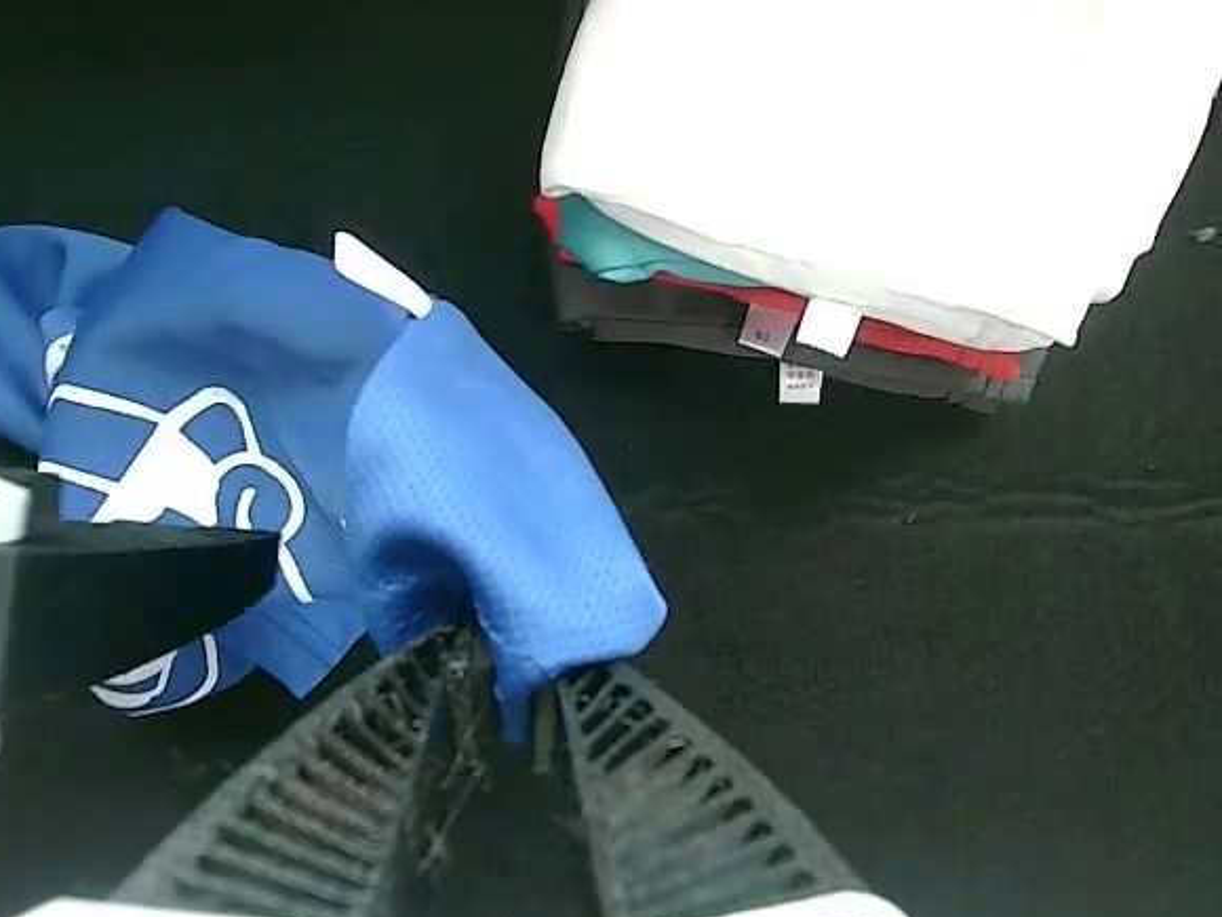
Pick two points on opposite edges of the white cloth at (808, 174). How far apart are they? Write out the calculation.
Real size ≈ 16.1 cm
Edge pixels: (542, 174), (1183, 174)
Size in pixels = 1183 - 542 = 641 px
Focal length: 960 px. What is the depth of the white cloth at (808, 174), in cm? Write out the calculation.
Distance = focal length * real size / size in pixels = 960 * 16.1 / 641 = 24.1 cm
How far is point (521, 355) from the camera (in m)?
0.33
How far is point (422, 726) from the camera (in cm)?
10.9
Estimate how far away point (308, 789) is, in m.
0.10
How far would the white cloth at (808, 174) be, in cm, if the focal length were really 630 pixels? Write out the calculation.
Distance = focal length * real size / size in pixels = 630 * 16.1 / 641 = 15.8 cm
